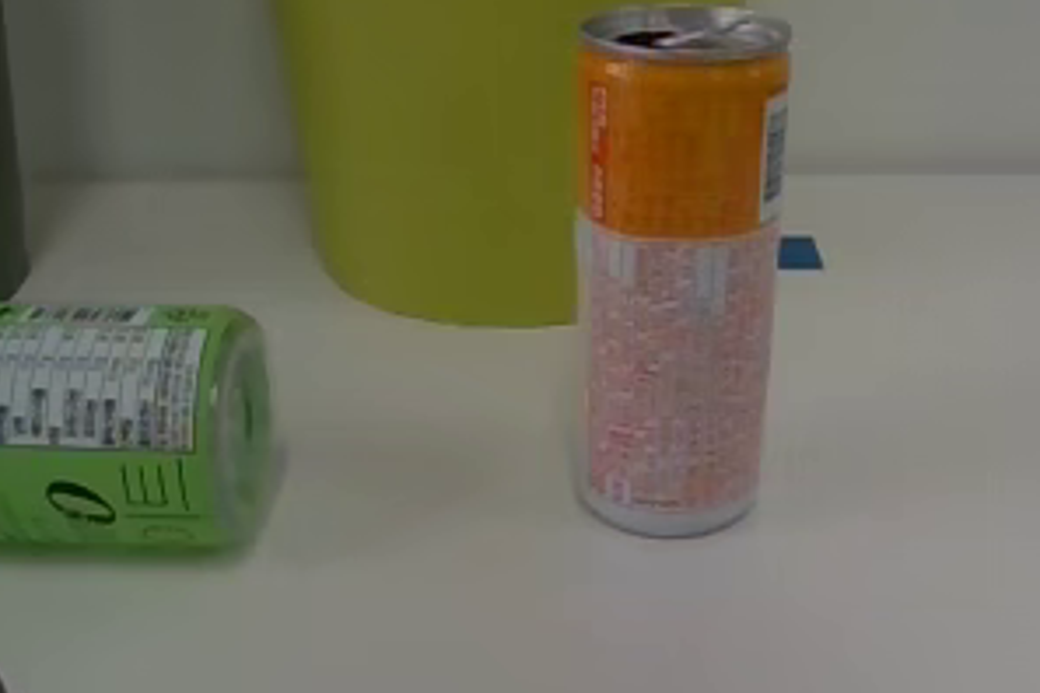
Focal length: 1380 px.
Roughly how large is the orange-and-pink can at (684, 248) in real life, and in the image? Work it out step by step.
Real size ≈ 13.9 cm
Endpoints: (684, 5), (684, 533)
Size in pixels = 533 - 5 = 528 px
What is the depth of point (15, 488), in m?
0.345
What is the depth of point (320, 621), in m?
0.350
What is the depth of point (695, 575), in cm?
36.9
